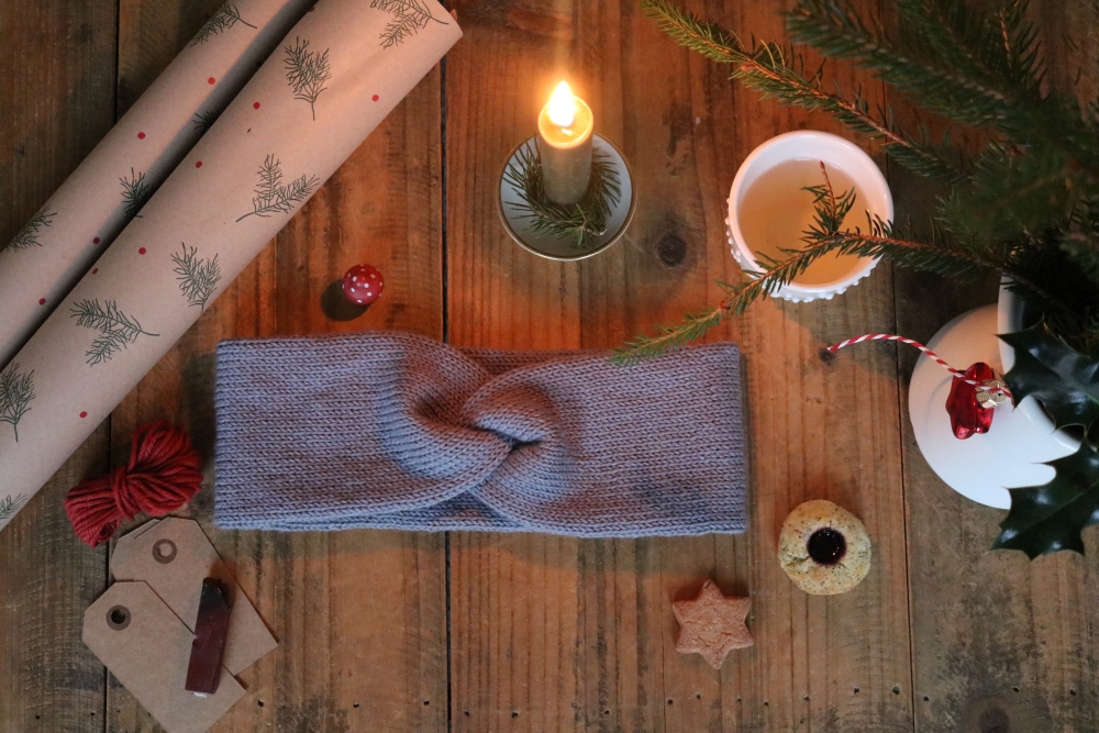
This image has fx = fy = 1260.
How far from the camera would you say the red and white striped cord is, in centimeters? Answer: about 54.0cm
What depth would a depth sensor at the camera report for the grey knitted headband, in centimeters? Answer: about 55.5cm
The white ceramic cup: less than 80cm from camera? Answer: yes
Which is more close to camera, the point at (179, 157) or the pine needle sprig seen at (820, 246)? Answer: the pine needle sprig seen at (820, 246)
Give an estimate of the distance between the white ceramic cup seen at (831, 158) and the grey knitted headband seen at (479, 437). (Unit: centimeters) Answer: about 20.1cm
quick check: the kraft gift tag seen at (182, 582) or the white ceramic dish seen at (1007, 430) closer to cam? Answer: the white ceramic dish
